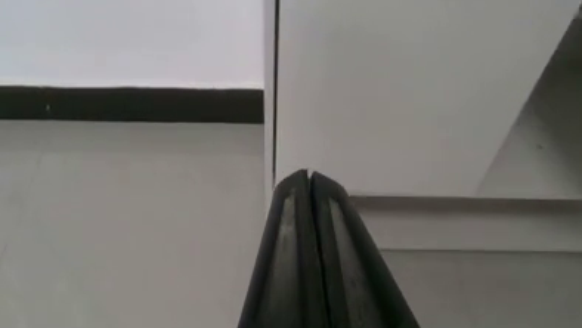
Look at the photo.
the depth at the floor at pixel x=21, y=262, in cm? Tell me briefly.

The floor at pixel x=21, y=262 appears at a camera distance of 70.9 cm.

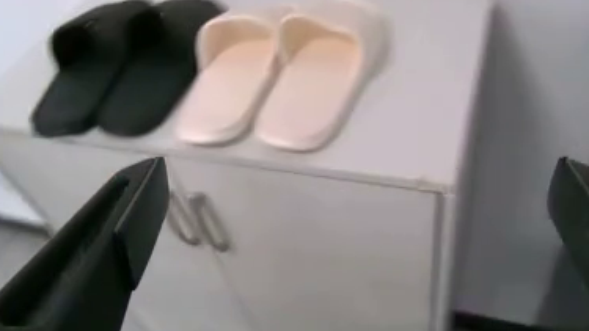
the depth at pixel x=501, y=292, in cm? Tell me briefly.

Pixel x=501, y=292 appears at a camera distance of 105.5 cm.

